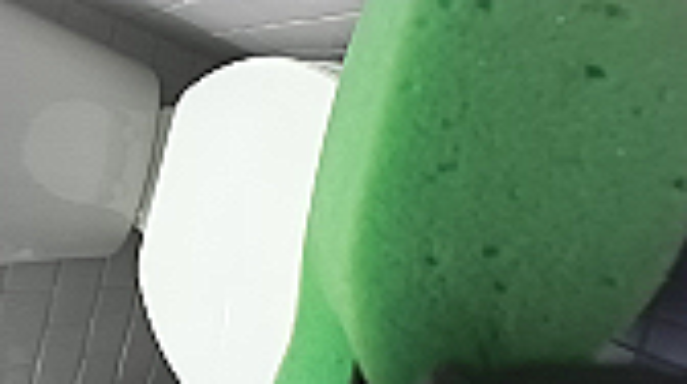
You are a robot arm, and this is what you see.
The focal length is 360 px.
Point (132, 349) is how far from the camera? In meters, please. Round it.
It's about 0.82 m away.

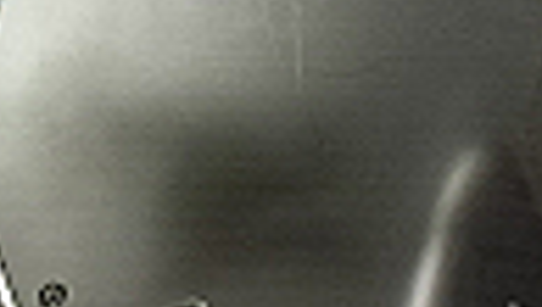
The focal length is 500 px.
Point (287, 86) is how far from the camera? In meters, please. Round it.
It's about 0.20 m away.

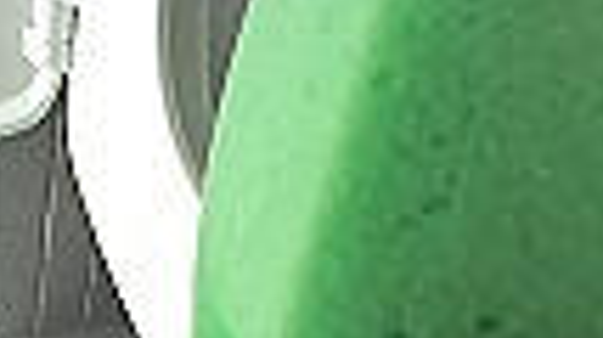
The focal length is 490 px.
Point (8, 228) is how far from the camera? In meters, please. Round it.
It's about 0.68 m away.

